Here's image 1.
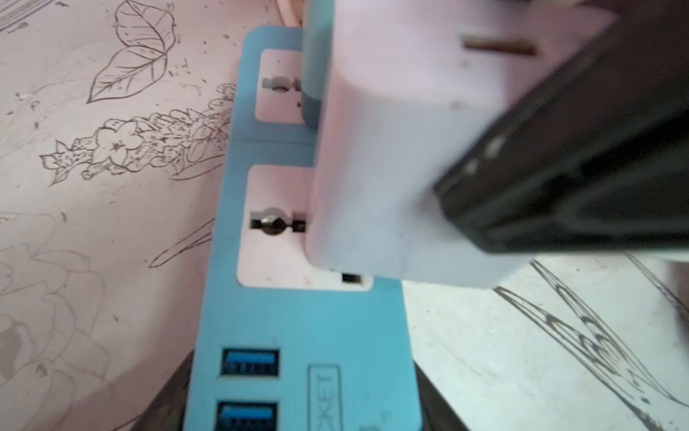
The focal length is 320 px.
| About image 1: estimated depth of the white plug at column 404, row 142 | 51 millimeters |
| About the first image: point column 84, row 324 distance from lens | 93 millimeters |
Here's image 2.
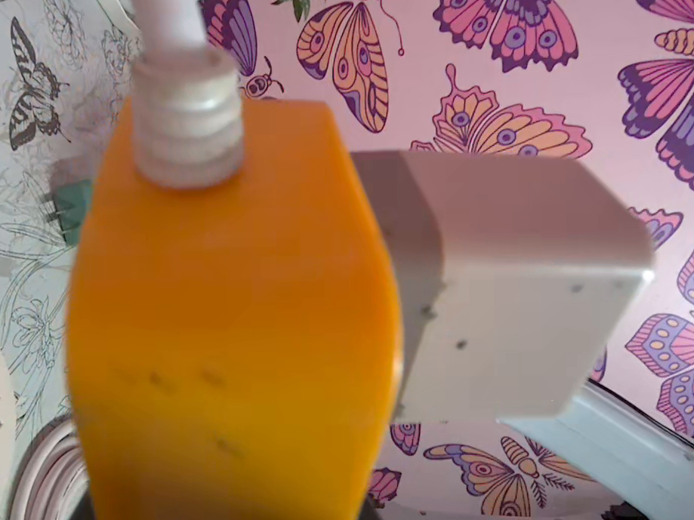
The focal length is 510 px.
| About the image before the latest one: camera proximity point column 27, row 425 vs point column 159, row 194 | Point column 27, row 425 |
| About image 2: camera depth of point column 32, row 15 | 303 millimeters |
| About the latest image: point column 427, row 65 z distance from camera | 664 millimeters |
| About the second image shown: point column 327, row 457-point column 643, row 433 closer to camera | Point column 327, row 457 |
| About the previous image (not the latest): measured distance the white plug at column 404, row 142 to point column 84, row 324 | 107 millimeters |
